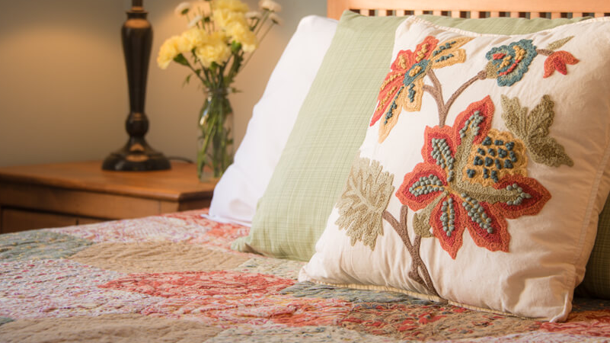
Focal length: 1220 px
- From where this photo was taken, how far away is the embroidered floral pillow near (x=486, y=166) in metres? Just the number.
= 1.72
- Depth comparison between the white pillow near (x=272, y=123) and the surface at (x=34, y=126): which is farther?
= surface at (x=34, y=126)
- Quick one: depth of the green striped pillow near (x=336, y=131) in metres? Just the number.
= 1.98
